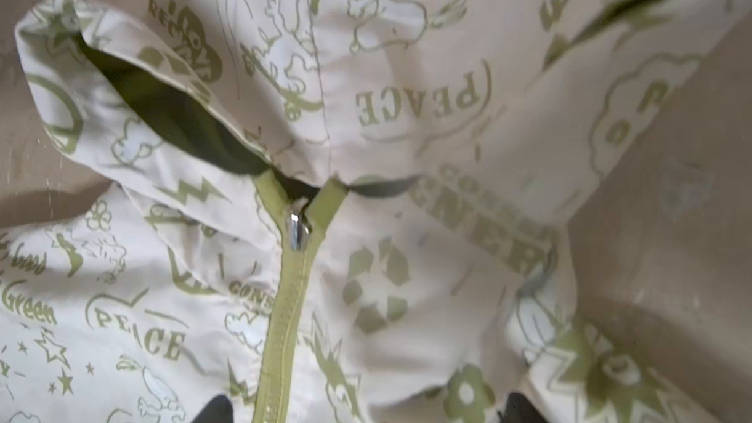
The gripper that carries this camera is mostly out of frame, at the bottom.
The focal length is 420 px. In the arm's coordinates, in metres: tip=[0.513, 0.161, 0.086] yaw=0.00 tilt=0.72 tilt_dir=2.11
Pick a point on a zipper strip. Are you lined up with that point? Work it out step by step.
Zipper strip: pixel (265, 422)
Going straight down, the gripper lands at: (415, 375)
Error right in the picture ≈ -0.082 m
Error up in the picture ≈ -0.037 m
Picture right, in the arm's axes = (cos(yaw), sin(yaw)) = (cos(0.00), sin(0.00)) = (1.000, 0.000)
Picture up, in the arm's axes = (-sin(yaw), cos(yaw)) = (0.000, 1.000)
Move = error right × picture right + error up × picture up = -0.082 × (1.000, 0.000) + (-0.037) × (0.000, 1.000) = (-0.082, -0.037) m
Goal = tip + move = (0.513, 0.161) + (-0.082, -0.037) = (0.431, 0.124) m
Length of the move = √((-0.082)² + (-0.037)²) = 0.090 m
Lined up (within 0.02 m)? 0.090 ≥ 0.02, so no
